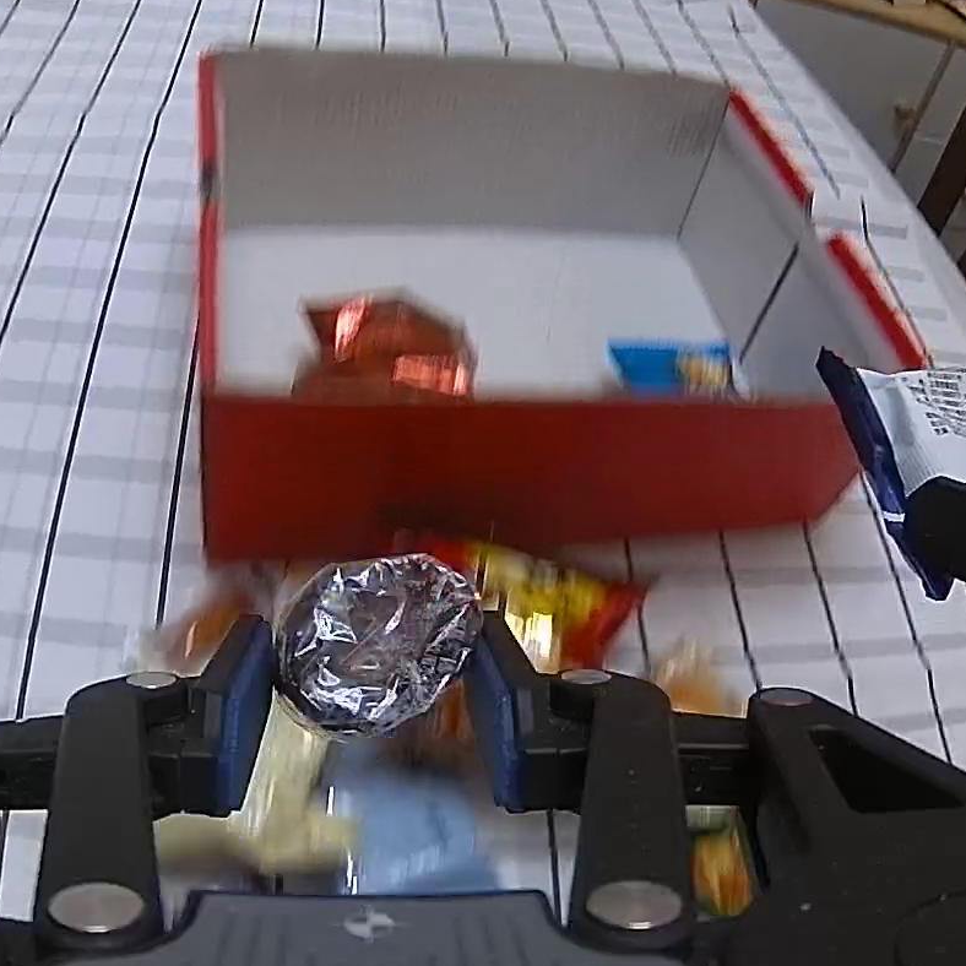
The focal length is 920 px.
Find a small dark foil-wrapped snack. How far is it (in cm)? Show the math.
Position in the image: (373, 638)
Edges: (277, 649), (475, 640)
Span in the image = sqrt((475 - 277)**2 + (649 - 640)**2) = 198 px
Real span ~ 3.0 cm
Depth = focal length * real span / span in the image = 920 * 3.0 / 198 = 13.9 cm
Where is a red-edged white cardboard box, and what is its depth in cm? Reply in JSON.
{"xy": [570, 211], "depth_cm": 49.8}
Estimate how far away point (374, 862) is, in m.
0.265
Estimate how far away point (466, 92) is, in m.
0.436
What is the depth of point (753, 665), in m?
0.349
